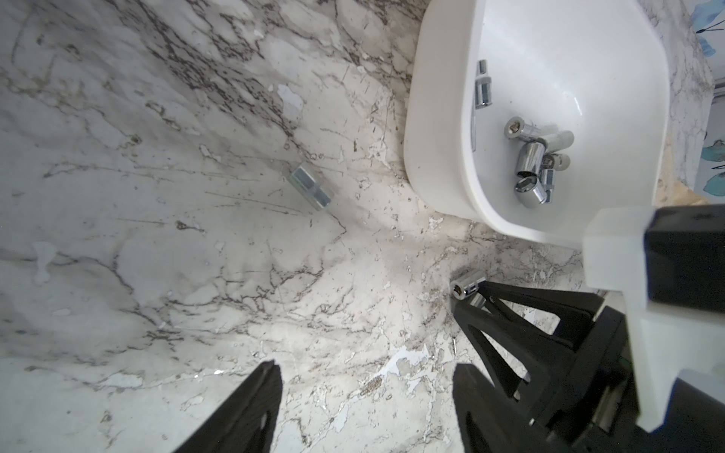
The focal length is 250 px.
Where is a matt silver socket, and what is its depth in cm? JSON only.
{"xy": [464, 287], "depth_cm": 20.0}
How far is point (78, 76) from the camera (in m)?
0.102
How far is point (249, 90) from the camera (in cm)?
13.0
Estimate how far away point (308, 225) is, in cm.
15.1
